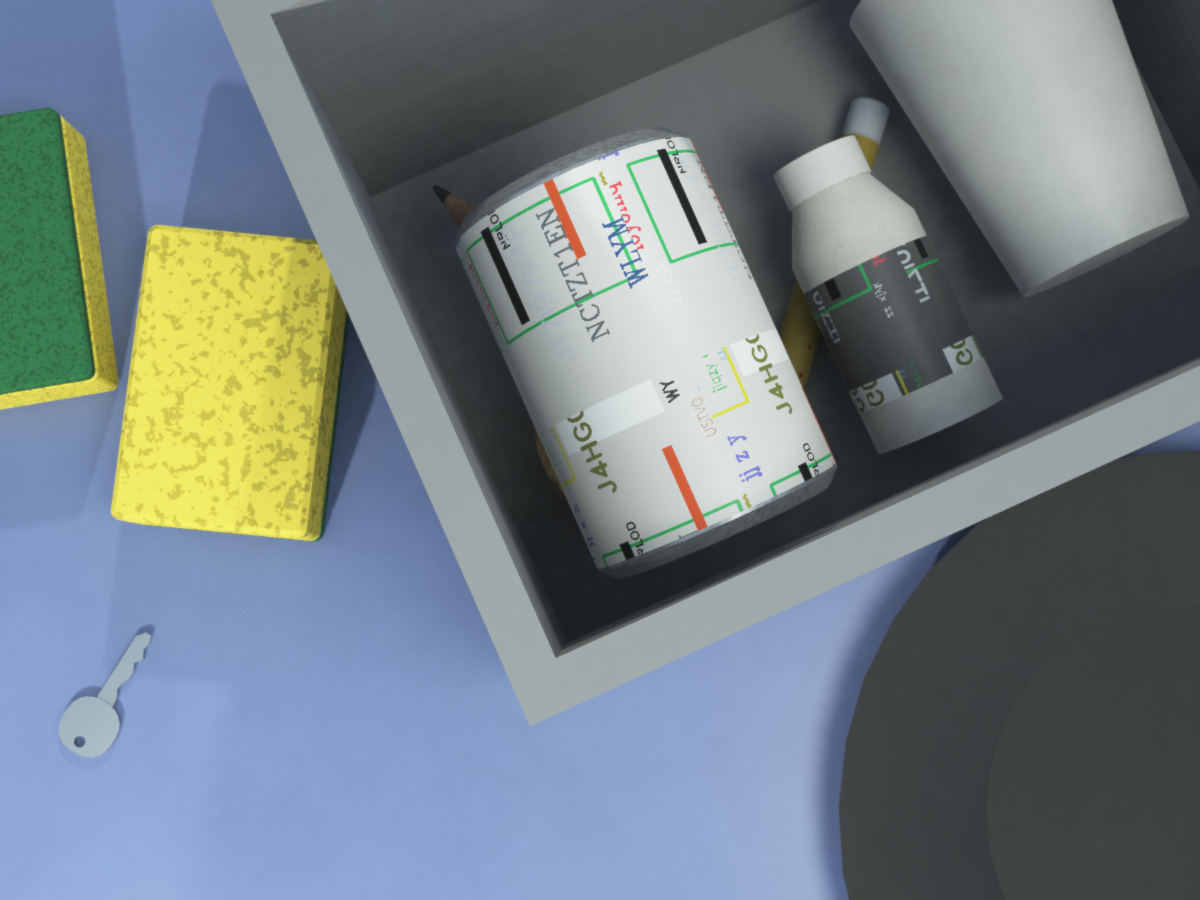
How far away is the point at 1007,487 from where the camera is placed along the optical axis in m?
0.36

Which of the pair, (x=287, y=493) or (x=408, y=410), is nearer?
(x=408, y=410)

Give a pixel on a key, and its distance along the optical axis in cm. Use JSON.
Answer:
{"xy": [100, 708], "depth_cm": 52.1}

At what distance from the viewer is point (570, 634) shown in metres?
0.52

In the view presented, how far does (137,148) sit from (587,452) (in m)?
0.25

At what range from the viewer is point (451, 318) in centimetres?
53.6

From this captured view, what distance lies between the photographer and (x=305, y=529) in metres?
0.50

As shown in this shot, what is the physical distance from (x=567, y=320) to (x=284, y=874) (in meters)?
0.24

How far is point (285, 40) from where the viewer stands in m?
0.39

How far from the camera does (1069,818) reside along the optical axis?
20.35 inches

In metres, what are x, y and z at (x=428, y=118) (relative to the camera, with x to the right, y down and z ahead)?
(-0.056, -0.109, 0.491)

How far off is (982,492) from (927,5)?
0.19 metres

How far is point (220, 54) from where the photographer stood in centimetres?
54.9

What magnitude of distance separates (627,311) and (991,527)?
0.19 m

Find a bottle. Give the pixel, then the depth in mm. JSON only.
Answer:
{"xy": [881, 299], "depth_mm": 481}

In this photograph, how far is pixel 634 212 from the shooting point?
393 millimetres

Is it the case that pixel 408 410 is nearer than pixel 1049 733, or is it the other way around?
pixel 408 410

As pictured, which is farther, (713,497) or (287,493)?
(287,493)

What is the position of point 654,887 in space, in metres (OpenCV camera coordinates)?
(0.019, 0.152, 0.518)
